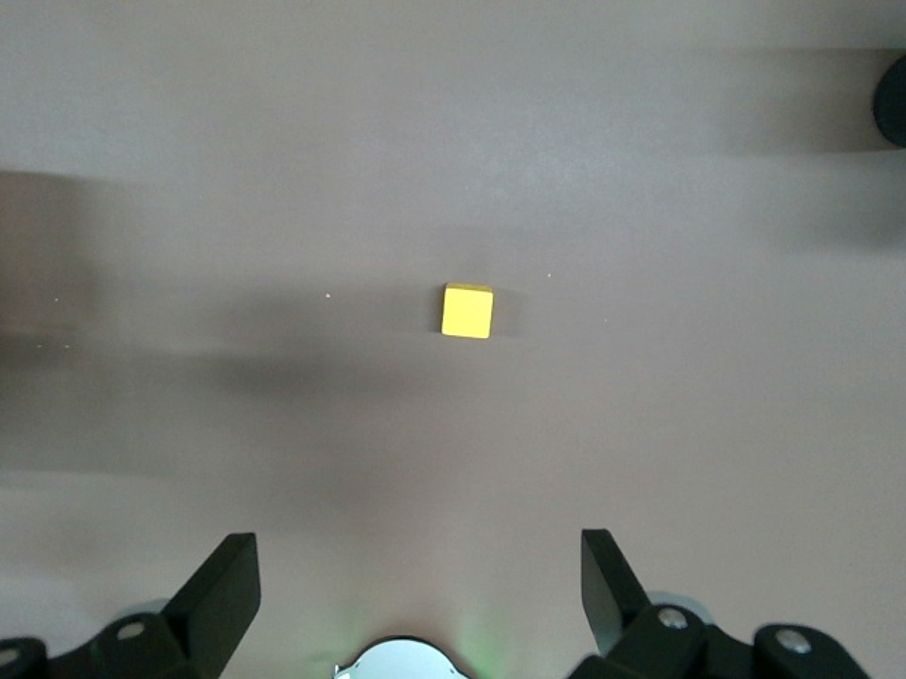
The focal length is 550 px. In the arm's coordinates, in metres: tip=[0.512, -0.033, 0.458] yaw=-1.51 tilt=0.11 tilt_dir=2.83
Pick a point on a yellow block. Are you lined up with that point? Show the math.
Yellow block: at (467, 303)
Going straight down, the gripper lands at: (457, 314)
Gap right in the picture ≈ 0.011 m
Gap up in the picture ≈ 0.012 m
Picture right, in the arm's axes = (cos(yaw), sin(yaw)) = (cos(-1.51), sin(-1.51)) = (0.061, -0.998)
Picture up, in the arm's axes = (-sin(yaw), cos(yaw)) = (0.998, 0.061)
Move = gap right * picture right + gap up * picture up = 0.011 * (0.061, -0.998) + 0.012 * (0.998, 0.061) = (0.013, -0.010) m
Target = tip + move = (0.512, -0.033) + (0.013, -0.010) = (0.525, -0.043) m
Distance to move = sqrt(0.013^2 + (-0.010)^2) = 0.016 m
Lined up (within 0.02 m)? 0.016 < 0.02, so yes
